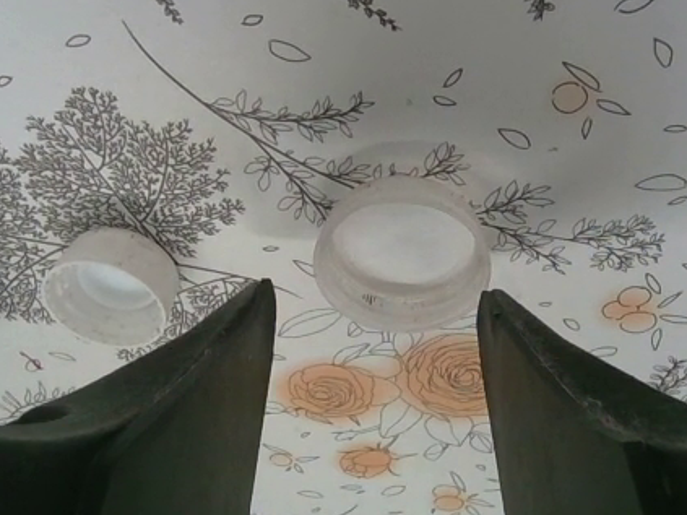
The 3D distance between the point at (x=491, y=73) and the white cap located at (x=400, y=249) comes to 0.051 m.
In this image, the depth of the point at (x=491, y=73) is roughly 0.127 m.
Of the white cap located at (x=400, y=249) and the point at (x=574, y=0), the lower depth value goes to the point at (x=574, y=0).
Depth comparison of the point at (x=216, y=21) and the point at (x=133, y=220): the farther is the point at (x=133, y=220).
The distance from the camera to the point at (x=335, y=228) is 0.157 m.
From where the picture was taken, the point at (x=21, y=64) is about 0.137 m away.
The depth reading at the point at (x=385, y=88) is 0.132 m.
